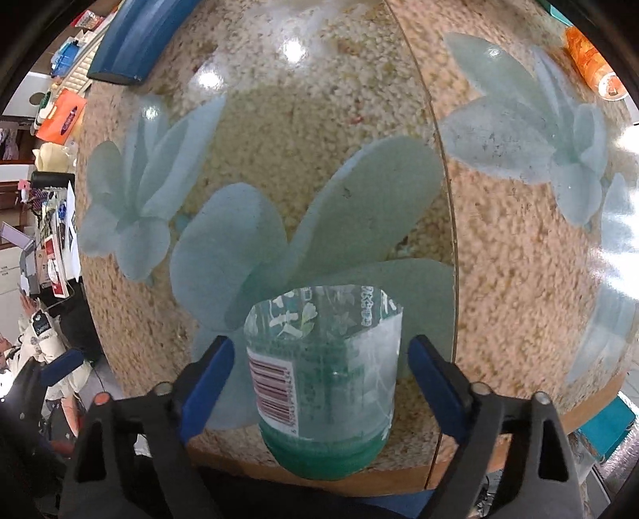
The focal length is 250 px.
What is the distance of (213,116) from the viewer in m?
0.118

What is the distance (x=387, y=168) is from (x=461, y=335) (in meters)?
0.101

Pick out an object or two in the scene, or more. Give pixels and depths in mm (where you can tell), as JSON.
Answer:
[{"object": "cup", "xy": [323, 379], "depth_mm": 69}, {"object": "dark blue case", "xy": [135, 40]}, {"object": "orange bottle", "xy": [590, 66]}]

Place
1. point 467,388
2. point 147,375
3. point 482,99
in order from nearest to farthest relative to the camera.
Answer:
point 467,388, point 482,99, point 147,375

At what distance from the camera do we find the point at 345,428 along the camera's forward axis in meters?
0.073

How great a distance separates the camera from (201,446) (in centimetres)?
18.1

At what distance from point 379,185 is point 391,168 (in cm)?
1.1

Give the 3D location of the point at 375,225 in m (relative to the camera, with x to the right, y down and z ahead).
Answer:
(0.027, -0.023, 0.118)

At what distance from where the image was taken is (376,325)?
75mm

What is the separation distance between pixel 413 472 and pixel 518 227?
207mm

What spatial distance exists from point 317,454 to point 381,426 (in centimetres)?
2.7

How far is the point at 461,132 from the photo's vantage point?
0.101 m

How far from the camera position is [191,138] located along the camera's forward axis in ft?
0.402

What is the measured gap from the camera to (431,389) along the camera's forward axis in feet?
0.262

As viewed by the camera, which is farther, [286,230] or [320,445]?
[286,230]

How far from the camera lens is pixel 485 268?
11.3 centimetres

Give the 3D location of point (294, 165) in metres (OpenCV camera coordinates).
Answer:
(-0.014, -0.055, 0.118)

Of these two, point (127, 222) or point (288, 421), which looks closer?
point (288, 421)
